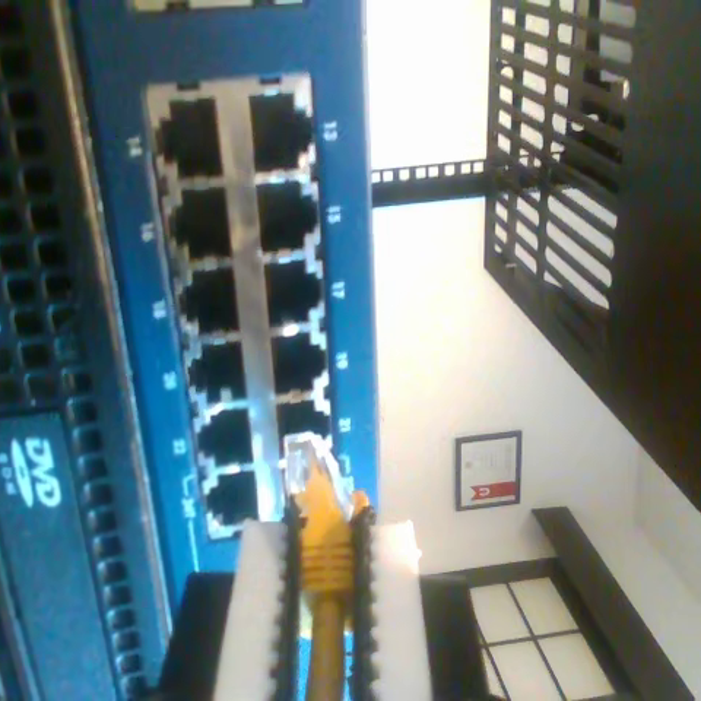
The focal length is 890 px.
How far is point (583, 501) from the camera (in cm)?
284.6
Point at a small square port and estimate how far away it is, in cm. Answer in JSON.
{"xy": [187, 139], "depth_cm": 14.4}
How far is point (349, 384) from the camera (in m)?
0.17
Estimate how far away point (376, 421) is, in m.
0.17
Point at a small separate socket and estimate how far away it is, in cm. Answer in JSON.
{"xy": [224, 441], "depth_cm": 17.0}
